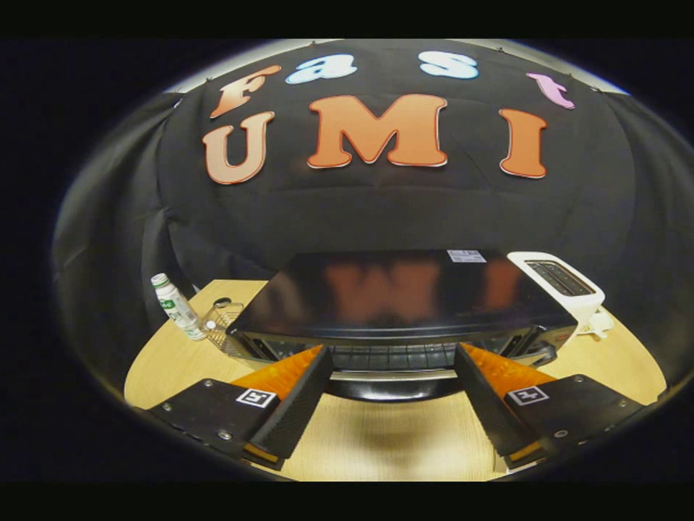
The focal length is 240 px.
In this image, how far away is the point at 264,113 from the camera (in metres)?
0.540

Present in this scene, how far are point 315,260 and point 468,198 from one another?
45.4 centimetres

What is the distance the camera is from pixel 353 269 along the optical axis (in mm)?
322

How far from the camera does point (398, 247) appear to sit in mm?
654

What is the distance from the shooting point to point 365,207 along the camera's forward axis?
2.034 feet

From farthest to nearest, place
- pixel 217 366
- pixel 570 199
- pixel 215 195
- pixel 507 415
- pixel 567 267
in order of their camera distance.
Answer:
pixel 215 195 → pixel 570 199 → pixel 217 366 → pixel 567 267 → pixel 507 415

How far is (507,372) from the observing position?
87 millimetres

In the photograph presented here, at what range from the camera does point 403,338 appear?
189mm

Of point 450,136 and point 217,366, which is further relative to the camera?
point 450,136

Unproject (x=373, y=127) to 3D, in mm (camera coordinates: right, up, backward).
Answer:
(48, 389, -514)

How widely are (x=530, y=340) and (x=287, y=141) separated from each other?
2.339ft

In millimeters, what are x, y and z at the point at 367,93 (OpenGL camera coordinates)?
(22, 501, -470)

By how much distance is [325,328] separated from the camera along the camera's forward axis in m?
0.214

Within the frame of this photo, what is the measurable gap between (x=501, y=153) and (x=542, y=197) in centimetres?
20.2

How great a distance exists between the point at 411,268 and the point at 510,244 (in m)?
0.487

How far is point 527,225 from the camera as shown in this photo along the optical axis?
0.544 meters

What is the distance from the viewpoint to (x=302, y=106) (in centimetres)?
51.4

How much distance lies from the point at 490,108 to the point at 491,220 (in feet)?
1.245

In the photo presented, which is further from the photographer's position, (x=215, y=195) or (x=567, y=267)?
(x=215, y=195)

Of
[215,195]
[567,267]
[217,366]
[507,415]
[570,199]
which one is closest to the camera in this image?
[507,415]

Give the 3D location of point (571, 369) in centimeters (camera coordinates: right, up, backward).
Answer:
(40.5, -23.7, -24.0)

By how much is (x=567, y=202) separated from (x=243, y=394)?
867 mm

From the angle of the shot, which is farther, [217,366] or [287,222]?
[287,222]
